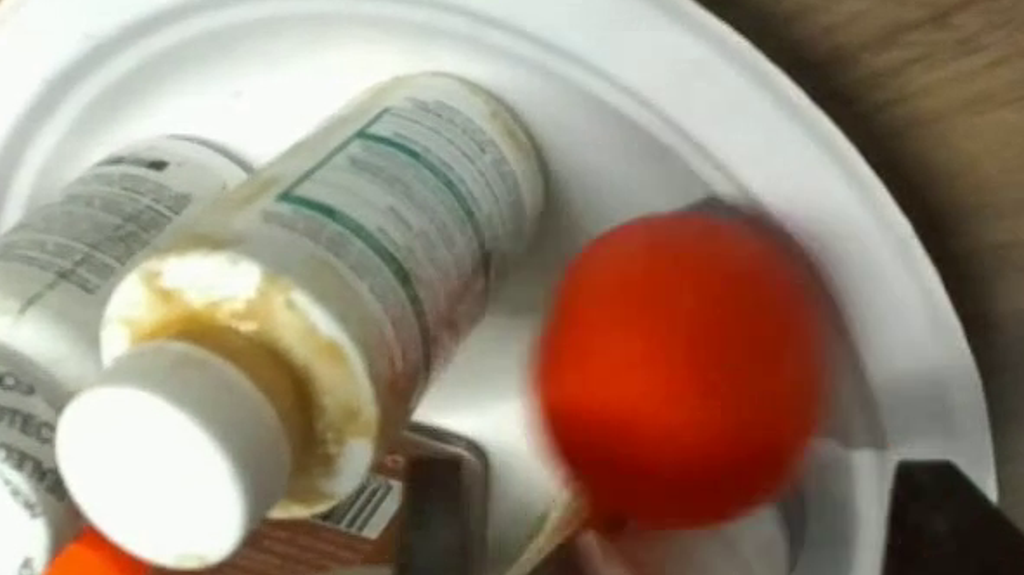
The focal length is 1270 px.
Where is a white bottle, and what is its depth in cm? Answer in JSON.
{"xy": [300, 303], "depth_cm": 15.7}
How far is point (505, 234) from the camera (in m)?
0.202
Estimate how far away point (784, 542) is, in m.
0.227
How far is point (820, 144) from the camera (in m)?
0.182
